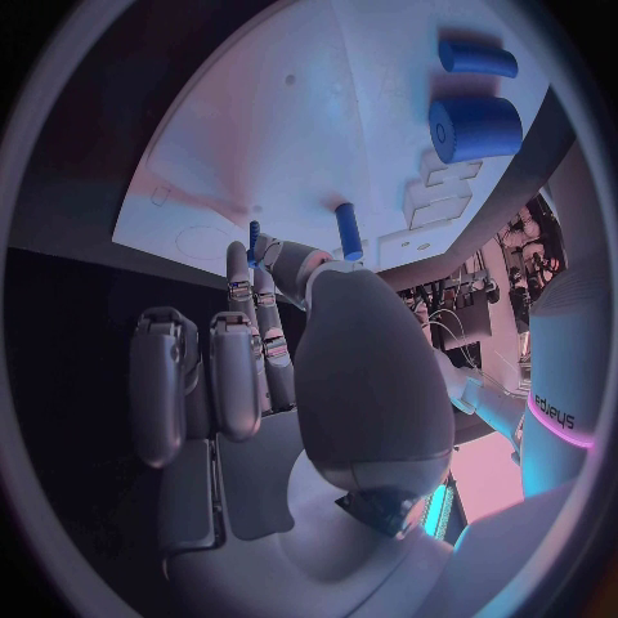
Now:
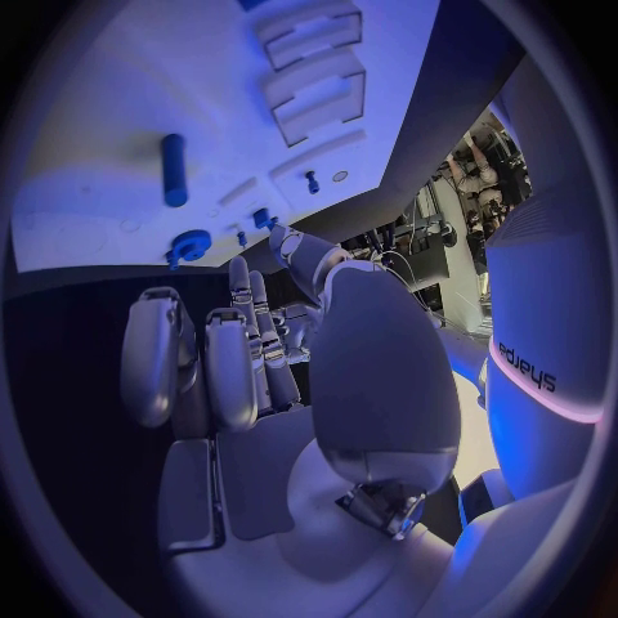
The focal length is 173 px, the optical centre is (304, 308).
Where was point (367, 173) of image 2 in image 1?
[441, 245]
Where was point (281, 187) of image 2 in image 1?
[381, 248]
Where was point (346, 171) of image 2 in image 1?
[429, 244]
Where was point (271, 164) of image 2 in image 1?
[384, 233]
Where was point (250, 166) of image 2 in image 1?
[370, 232]
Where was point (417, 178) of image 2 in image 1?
[474, 245]
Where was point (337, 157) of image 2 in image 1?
[428, 235]
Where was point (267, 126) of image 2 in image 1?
[396, 209]
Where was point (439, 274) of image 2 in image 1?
[481, 332]
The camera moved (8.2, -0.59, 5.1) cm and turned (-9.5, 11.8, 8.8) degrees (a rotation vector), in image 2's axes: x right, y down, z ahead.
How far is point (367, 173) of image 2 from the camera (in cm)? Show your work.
Match in image 1: (441, 245)
Lens distortion: too large to triangulate
Depth by eye ≈ 22.8 cm
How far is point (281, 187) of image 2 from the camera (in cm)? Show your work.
Match in image 1: (381, 248)
Lens distortion: too large to triangulate
Depth by eye ≈ 19.2 cm
